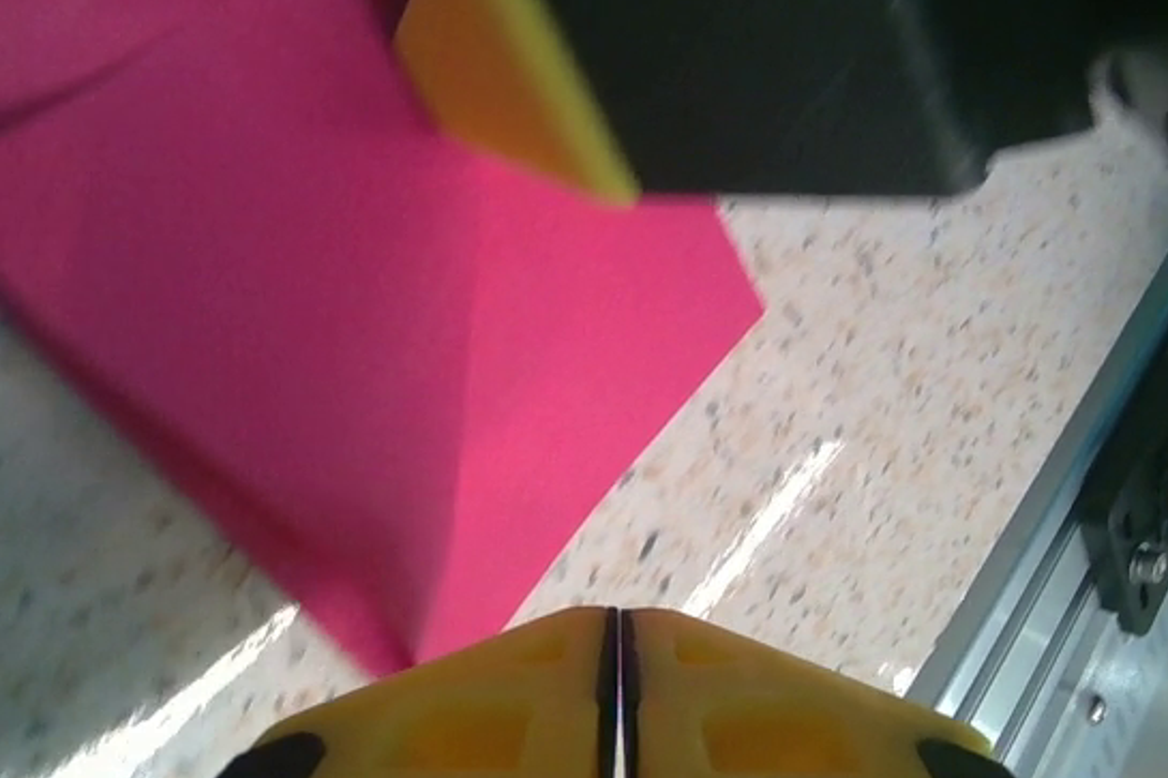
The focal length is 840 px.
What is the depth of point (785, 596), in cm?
17.5
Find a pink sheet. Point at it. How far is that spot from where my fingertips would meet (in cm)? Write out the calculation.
Where the fingertips would meet: pixel (619, 648), depth ≈ 9.3 cm
Pink sheet: pixel (386, 348), depth ≈ 11.3 cm
Forward = object depth − fingertip depth = 11.3 − 9.3 = 2.0 cm
Right of the fingertips ≈ -3.1 cm
Down from the fingertips ≈ -3.3 cm
Distance = √(forward² + right² + down²) = √(2.0² + (-3.1)² + (-3.3)²) = 4.9 cm
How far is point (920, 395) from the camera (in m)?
0.20
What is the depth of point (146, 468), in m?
0.10
